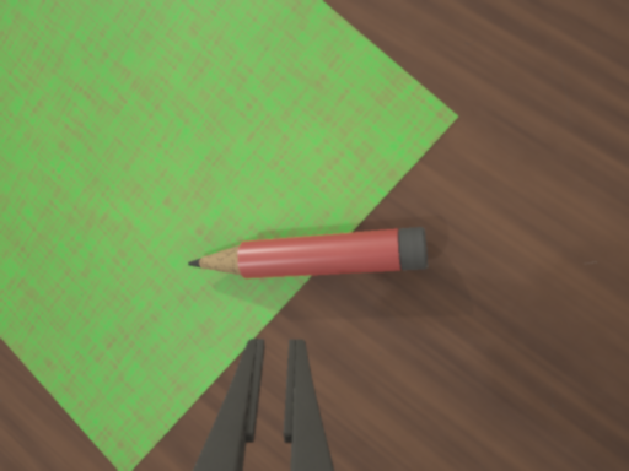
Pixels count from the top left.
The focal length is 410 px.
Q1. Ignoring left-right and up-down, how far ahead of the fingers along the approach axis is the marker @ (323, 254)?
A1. ~4.0 cm.

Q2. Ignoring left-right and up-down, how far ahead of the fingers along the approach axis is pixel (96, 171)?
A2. ~9.8 cm.

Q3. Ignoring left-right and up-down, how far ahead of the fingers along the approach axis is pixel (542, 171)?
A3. ~5.5 cm.

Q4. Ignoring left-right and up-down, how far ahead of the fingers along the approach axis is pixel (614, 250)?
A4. ~3.4 cm.

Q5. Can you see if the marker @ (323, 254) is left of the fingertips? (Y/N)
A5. N.

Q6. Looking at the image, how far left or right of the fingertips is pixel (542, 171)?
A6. 10.0 cm right.

